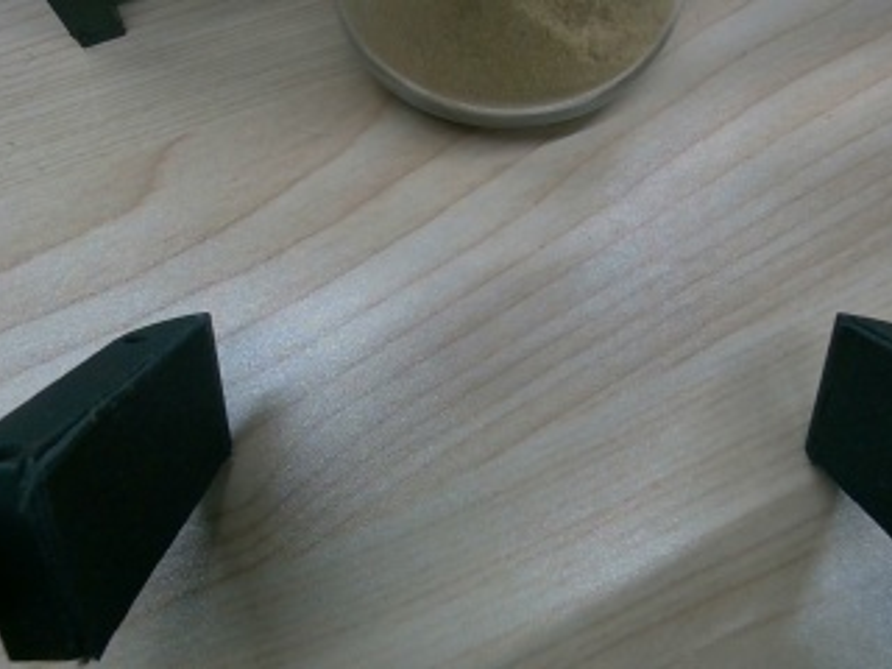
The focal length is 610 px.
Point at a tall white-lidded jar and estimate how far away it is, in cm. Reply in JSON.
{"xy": [511, 54], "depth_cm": 13.6}
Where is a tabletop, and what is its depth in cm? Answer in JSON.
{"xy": [505, 347], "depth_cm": 11.9}
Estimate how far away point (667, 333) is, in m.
0.121
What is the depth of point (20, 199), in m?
0.132
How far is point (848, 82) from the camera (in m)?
0.150
